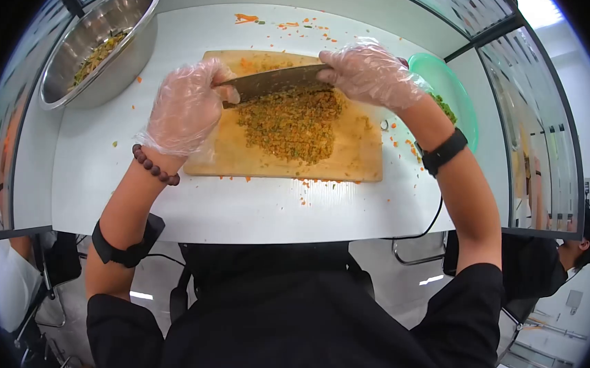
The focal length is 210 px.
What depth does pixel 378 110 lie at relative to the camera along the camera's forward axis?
0.345 meters

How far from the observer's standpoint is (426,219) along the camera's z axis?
37.6cm

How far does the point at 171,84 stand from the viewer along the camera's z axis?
0.165m

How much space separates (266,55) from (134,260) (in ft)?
1.215

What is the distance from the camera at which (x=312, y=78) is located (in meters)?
0.272

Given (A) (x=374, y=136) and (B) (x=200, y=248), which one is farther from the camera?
(B) (x=200, y=248)

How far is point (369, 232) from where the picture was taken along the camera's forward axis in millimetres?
345

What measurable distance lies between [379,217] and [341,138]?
0.153m

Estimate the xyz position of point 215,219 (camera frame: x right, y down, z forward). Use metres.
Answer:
(-0.118, 0.052, 0.294)

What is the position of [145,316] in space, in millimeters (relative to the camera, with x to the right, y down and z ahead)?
(-203, 171, 186)

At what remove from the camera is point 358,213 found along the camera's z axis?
0.339 metres

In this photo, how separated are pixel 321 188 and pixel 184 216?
0.711ft

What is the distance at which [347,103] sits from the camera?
33.1 cm

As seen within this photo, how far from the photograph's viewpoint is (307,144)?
305 millimetres

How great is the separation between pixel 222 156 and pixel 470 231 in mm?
363

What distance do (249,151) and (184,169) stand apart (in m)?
0.100

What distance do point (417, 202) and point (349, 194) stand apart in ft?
0.510

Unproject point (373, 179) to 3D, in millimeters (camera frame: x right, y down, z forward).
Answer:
(129, -9, 331)

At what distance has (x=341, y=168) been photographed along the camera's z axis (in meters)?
0.320
